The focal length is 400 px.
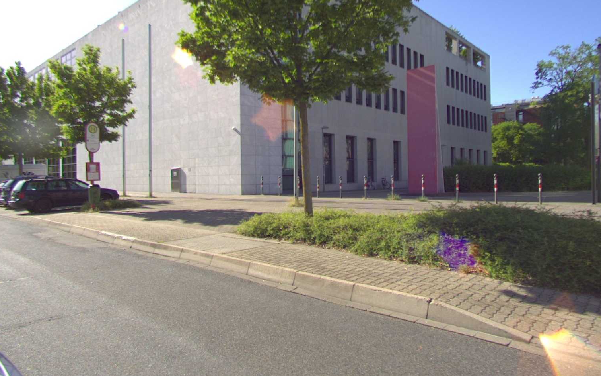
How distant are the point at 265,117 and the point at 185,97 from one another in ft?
22.0

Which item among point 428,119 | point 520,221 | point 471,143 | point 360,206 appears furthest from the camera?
point 471,143

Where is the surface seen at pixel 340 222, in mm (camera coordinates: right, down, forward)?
(798, 670, 7896)

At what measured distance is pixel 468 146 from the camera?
2026 inches

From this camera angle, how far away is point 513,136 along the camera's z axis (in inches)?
2758

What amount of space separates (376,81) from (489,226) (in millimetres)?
3673

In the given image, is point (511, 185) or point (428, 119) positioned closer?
point (428, 119)

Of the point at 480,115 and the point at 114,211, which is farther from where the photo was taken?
the point at 480,115

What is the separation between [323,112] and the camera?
97.4ft

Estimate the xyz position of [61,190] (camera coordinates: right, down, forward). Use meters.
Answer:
(-10.83, 0.11, 18.44)

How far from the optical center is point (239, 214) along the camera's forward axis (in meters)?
14.1

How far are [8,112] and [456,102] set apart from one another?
1765 inches

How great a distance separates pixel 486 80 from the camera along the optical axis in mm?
57242

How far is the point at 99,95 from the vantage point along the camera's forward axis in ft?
52.7

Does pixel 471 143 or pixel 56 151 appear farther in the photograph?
pixel 471 143

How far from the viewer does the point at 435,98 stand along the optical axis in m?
21.5

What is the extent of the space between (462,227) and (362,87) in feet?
11.7

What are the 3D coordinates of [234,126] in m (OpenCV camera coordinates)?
(-4.05, -3.64, 24.31)

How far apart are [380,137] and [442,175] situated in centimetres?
1390

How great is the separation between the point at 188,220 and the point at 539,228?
32.1ft

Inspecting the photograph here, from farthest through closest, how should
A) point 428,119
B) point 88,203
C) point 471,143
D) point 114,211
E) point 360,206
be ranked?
point 471,143
point 428,119
point 88,203
point 114,211
point 360,206

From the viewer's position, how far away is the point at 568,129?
41.4 metres

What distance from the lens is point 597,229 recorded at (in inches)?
197
